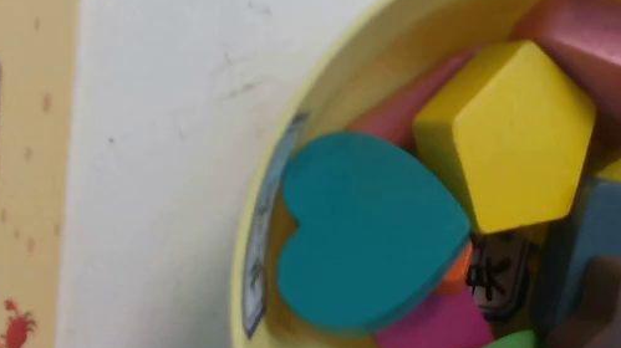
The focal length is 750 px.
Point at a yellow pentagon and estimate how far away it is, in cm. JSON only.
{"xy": [503, 136], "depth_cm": 13.5}
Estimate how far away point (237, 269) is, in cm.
12.0
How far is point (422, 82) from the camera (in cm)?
14.5
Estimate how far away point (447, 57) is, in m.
0.147
